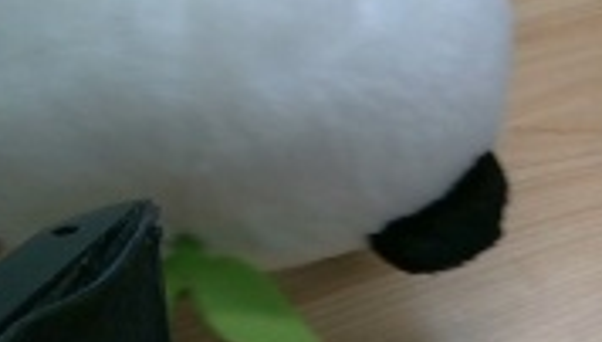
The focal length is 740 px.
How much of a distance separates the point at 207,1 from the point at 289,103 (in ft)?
0.069

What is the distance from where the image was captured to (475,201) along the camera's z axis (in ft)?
0.526

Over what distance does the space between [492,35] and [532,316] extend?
3.66 inches

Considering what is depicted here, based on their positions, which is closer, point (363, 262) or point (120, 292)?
point (120, 292)

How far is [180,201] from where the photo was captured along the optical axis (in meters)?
0.143

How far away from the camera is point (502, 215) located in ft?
0.541

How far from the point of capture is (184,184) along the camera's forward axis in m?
0.140

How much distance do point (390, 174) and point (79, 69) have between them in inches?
2.26

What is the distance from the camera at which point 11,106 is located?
5.34 inches

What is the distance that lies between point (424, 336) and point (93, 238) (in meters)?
0.131

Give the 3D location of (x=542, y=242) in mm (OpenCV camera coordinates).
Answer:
(75, 22, 220)

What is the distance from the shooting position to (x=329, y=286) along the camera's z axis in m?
0.207

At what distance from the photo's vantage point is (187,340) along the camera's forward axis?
194 millimetres

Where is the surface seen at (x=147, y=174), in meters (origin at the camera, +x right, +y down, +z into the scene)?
(-0.026, 0.001, 0.139)

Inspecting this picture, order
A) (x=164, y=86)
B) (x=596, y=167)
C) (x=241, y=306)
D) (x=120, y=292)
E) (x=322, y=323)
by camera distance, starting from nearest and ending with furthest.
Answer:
(x=120, y=292) < (x=164, y=86) < (x=241, y=306) < (x=322, y=323) < (x=596, y=167)

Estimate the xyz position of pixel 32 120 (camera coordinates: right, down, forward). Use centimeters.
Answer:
(-4.4, -0.8, 13.6)

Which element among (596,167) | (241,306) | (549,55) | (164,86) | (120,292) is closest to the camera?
(120,292)

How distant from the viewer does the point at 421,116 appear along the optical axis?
14.1 centimetres

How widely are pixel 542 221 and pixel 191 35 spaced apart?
14.0 cm

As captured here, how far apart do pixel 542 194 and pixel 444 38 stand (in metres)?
0.111

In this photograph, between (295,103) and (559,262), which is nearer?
(295,103)

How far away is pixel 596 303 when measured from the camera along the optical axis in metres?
0.206

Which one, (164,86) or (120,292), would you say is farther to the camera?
(164,86)
